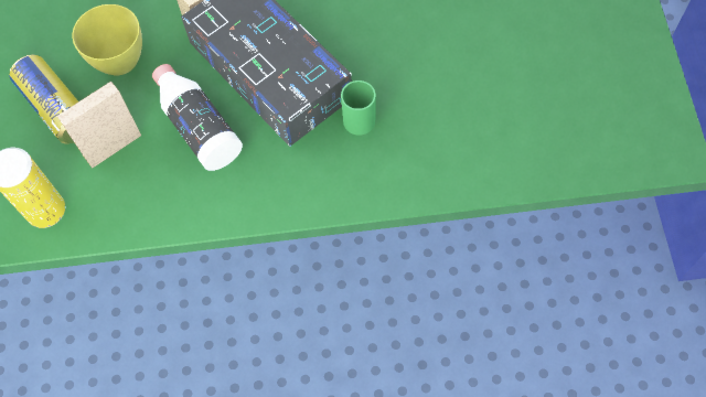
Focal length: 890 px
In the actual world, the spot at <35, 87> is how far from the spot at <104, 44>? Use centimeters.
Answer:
12.9
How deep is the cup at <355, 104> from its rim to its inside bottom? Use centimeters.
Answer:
6.4
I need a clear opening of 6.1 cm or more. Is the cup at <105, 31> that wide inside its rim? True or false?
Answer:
true
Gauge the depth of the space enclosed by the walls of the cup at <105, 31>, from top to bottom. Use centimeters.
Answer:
6.5
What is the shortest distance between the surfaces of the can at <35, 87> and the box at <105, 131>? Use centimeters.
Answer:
2.7
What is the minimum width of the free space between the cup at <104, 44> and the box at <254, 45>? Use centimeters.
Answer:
5.8
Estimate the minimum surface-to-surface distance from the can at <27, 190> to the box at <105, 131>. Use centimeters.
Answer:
5.6
